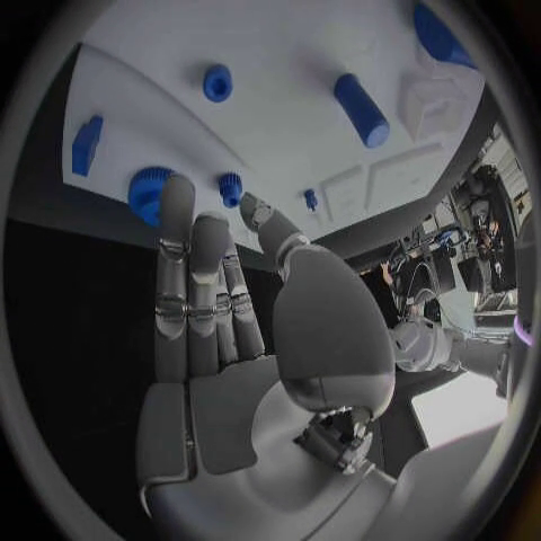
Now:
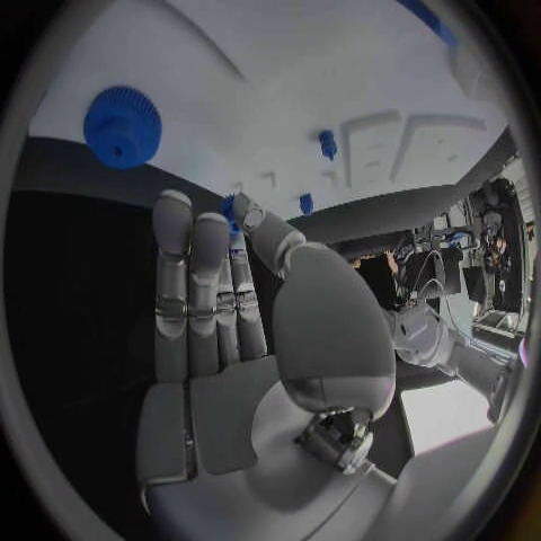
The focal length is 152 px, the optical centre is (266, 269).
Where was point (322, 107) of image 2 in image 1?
[304, 176]
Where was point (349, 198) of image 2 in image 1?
[335, 229]
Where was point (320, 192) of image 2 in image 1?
[309, 229]
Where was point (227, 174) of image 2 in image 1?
[236, 226]
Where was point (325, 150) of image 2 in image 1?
[308, 204]
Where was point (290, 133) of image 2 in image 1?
[282, 195]
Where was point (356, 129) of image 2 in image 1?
[329, 185]
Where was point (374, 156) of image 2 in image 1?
[348, 198]
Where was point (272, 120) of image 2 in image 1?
[269, 189]
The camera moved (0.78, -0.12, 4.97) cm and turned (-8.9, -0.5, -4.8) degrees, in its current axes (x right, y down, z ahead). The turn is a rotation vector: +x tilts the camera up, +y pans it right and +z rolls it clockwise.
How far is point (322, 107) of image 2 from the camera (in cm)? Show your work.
Match in image 1: (304, 176)
Lens distortion: too large to triangulate
Depth ≈ 8.4 cm
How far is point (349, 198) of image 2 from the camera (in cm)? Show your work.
Match in image 1: (335, 229)
Lens distortion: too large to triangulate
Depth ≈ 23.0 cm
